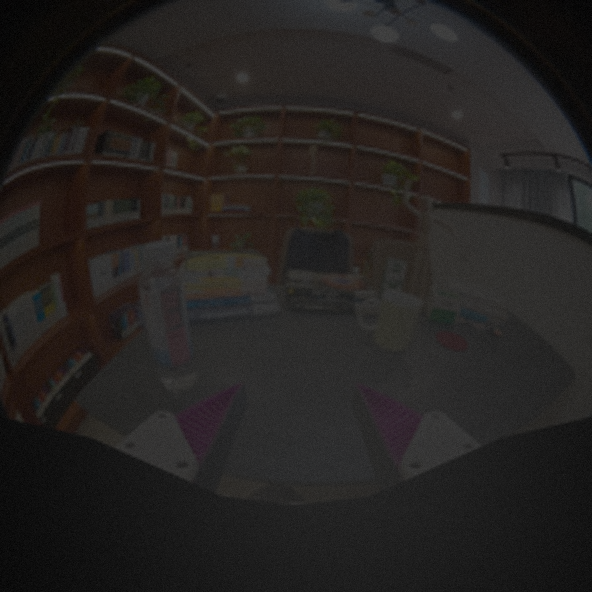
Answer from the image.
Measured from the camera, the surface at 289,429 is 23.5 cm away.
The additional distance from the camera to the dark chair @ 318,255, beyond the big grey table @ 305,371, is 84.6 cm.
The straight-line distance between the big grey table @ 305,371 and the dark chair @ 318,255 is 91.2 cm.
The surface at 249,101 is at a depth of 189.9 cm.
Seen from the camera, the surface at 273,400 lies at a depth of 27.9 cm.
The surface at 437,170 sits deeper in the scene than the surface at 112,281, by 88.8 cm.
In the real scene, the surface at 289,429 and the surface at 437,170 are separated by 308.4 cm, point to point.
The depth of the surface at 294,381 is 31.8 cm.
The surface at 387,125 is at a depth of 202.3 cm.
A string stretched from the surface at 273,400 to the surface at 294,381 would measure 4.9 cm.
